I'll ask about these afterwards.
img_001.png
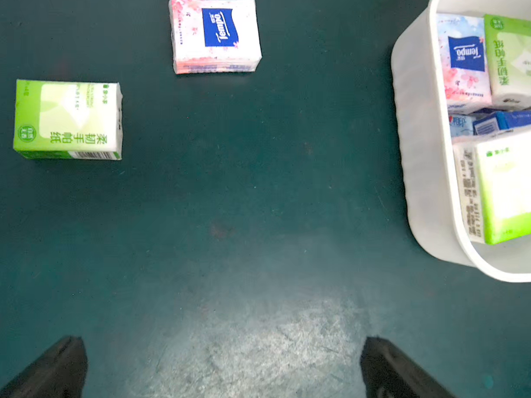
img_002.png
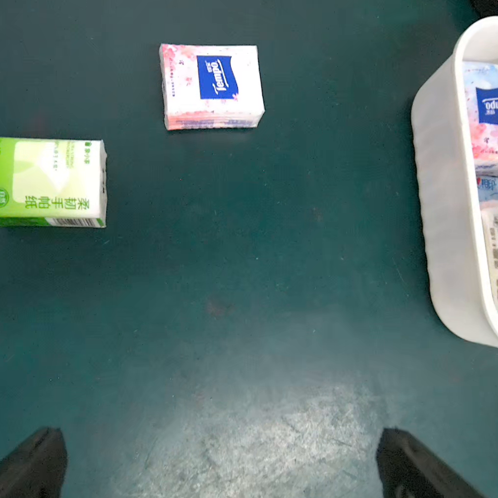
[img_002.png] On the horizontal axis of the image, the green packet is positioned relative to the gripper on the left.
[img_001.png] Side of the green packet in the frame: left.
